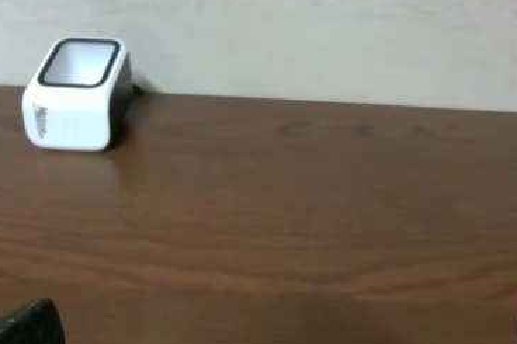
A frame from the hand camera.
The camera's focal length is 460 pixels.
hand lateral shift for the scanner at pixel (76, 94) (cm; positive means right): -20
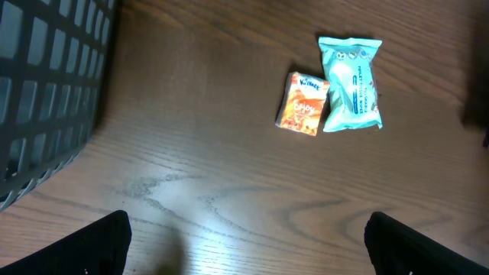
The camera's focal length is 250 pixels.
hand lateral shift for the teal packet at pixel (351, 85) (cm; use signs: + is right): 13
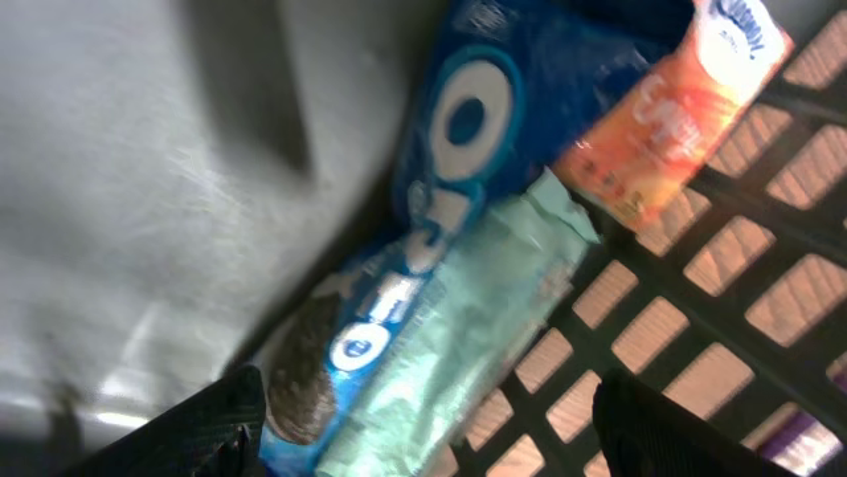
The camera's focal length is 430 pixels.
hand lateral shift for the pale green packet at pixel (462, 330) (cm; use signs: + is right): 1
